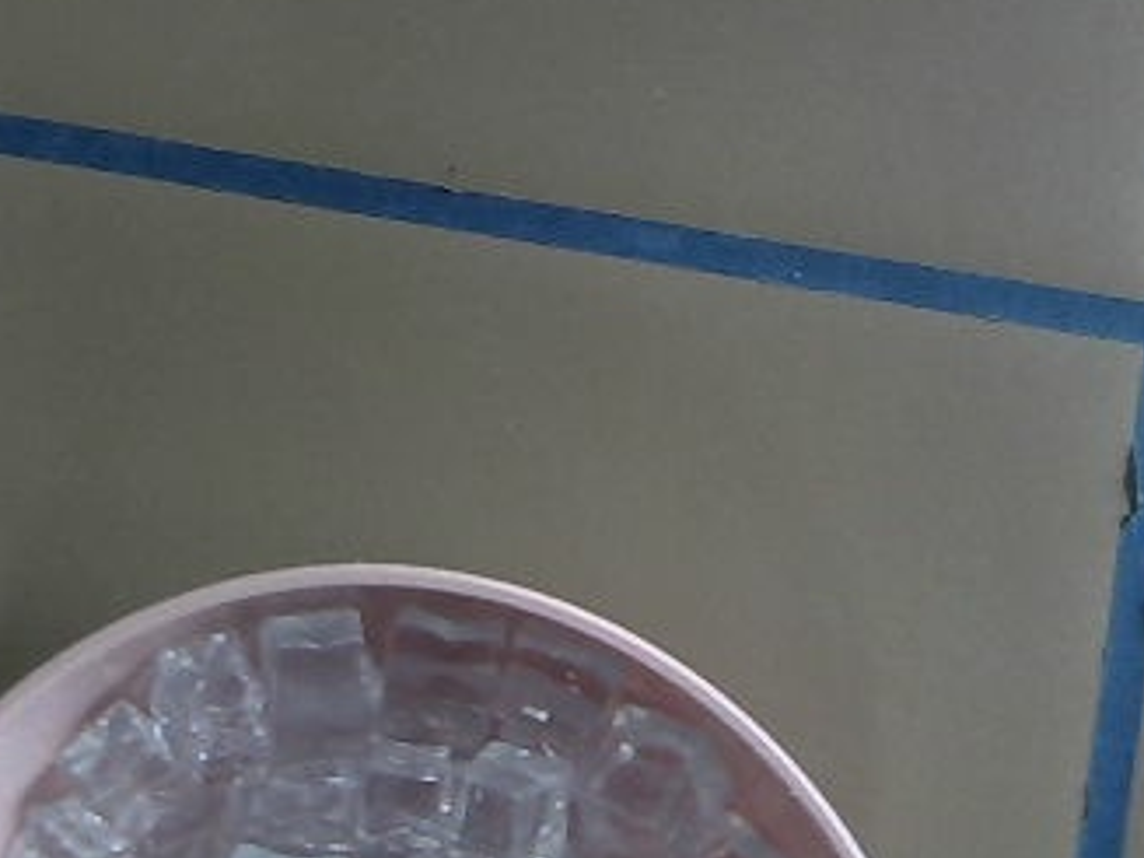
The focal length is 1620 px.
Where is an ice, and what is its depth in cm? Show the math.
Position in the image: (323, 688)
Edges: (269, 690), (376, 677)
Span in pixels = sqrt((376 - 269)^2 + (690 - 677)^2) = 108 px
Physical span ≈ 2.2 cm
Distance = focal length * physical span / span in pixels = 1620 * 2.2 / 108 = 33.0 cm
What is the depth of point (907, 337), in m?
0.385
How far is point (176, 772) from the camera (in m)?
0.332
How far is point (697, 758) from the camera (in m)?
0.327
